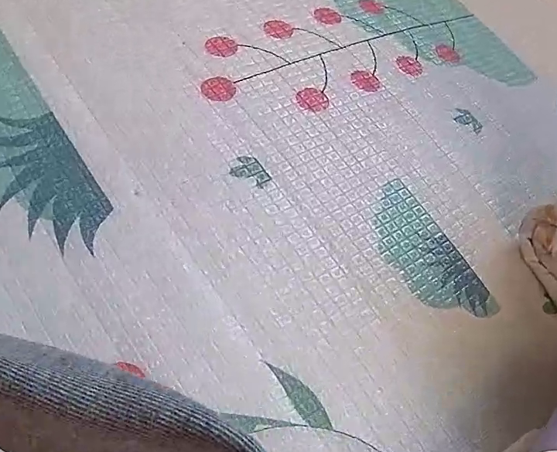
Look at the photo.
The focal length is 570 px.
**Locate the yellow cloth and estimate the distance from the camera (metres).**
No yellow cloth in view, so I can't say.

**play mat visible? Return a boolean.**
true

